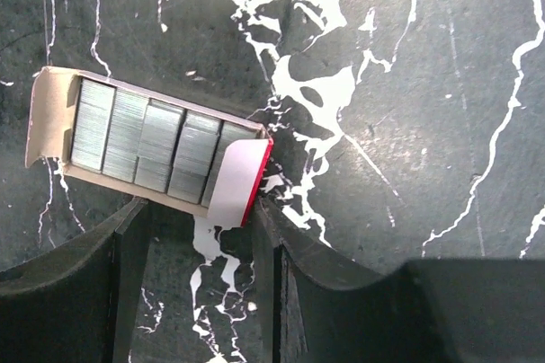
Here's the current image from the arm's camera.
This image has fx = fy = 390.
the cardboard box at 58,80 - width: 1.6 in
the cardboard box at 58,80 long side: 3.2 in
